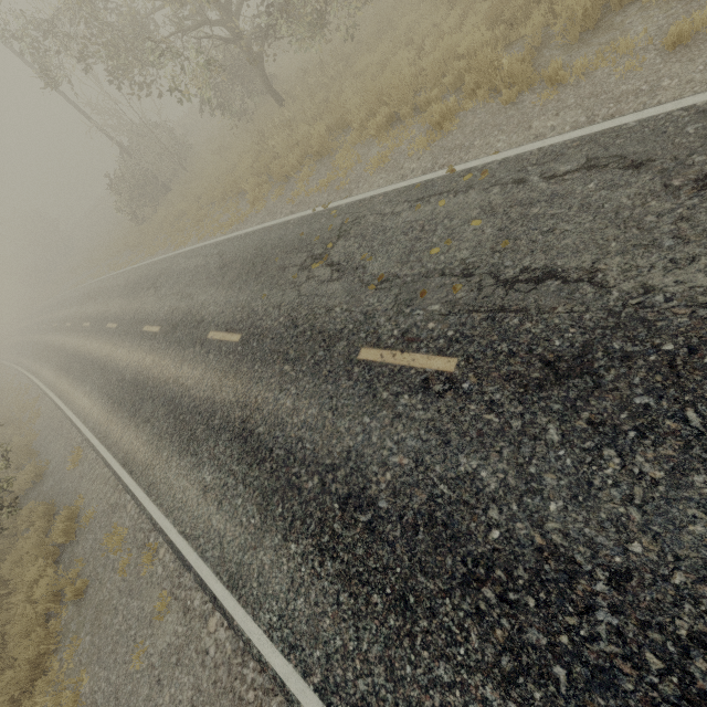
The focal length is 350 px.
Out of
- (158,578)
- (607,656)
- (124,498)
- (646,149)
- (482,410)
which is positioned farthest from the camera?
(124,498)

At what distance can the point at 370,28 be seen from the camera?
12258 millimetres

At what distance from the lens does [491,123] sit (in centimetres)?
627

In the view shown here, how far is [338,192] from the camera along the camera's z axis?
8.53m

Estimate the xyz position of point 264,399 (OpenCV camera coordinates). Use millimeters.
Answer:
(-1500, 773, 5961)

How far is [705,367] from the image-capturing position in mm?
2723

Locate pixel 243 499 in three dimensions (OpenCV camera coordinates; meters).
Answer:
(-1.62, 2.15, 5.20)

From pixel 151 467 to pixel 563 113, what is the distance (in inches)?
381

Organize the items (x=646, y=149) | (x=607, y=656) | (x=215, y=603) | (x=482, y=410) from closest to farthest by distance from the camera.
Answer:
(x=607, y=656), (x=482, y=410), (x=646, y=149), (x=215, y=603)

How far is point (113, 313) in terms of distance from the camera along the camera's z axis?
15781mm

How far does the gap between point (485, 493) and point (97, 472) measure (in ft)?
33.3

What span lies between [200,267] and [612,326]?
11.4m

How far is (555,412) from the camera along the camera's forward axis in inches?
126

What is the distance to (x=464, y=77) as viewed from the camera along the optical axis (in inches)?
293

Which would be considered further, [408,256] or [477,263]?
[408,256]

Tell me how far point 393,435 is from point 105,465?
345 inches

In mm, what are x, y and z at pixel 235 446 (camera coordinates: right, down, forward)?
(-1953, 1549, 5867)

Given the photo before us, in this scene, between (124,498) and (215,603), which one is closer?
(215,603)

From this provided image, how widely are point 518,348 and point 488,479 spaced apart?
1.38m

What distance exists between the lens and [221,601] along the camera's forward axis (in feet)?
15.3

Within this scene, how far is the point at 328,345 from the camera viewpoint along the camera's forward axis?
5594mm

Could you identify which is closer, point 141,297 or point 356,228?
point 356,228

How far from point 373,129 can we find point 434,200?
3.95 m
